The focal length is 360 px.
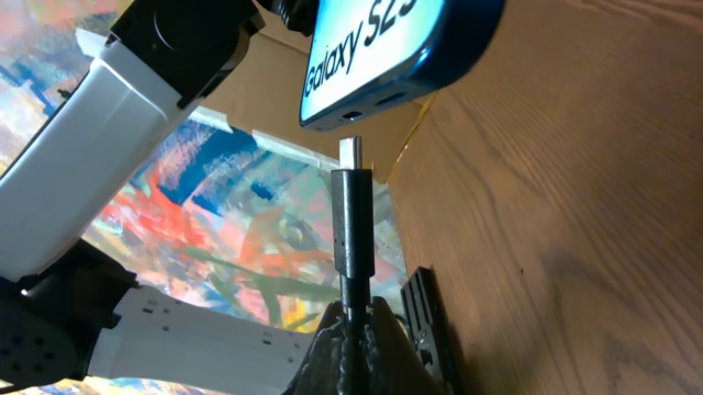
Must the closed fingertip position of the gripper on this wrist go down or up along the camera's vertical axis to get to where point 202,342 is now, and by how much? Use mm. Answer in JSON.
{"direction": "down", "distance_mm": 89}

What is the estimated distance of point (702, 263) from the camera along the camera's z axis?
236mm

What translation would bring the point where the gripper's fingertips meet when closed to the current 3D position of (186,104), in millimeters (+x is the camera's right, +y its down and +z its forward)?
(-104, -93, 133)

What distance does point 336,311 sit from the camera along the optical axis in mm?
84

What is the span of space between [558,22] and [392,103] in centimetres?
52.1

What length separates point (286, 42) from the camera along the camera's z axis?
687mm

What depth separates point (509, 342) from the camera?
1.177 ft

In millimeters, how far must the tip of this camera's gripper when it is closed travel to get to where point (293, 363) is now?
260

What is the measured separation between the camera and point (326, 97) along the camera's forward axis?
0.266 ft

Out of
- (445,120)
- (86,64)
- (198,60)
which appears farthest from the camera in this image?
(86,64)

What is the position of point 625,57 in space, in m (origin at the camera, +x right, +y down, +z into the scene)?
(0.272, -0.135, 0.346)

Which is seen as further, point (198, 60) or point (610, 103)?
point (610, 103)

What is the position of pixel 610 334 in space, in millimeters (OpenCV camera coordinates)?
(203, 107, 273)

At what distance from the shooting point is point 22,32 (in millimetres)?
694

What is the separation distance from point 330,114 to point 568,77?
0.435 metres

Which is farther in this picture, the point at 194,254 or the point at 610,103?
the point at 194,254

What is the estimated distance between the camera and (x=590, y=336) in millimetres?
286

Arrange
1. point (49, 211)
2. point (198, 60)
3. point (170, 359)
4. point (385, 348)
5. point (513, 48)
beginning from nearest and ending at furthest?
point (385, 348)
point (198, 60)
point (49, 211)
point (170, 359)
point (513, 48)

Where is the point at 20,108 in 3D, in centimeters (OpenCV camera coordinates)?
(-71.2, -19.0, 76.7)

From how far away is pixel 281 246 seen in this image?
972 mm

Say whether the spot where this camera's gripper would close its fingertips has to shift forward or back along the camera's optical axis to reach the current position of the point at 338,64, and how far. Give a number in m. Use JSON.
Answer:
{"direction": "back", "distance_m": 0.017}

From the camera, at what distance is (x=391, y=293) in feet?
3.412

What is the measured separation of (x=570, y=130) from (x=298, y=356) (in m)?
0.362

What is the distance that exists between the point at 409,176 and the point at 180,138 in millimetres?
514

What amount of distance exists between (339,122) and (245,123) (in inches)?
28.70

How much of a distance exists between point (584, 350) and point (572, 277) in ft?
0.205

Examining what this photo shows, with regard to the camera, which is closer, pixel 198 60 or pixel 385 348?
pixel 385 348
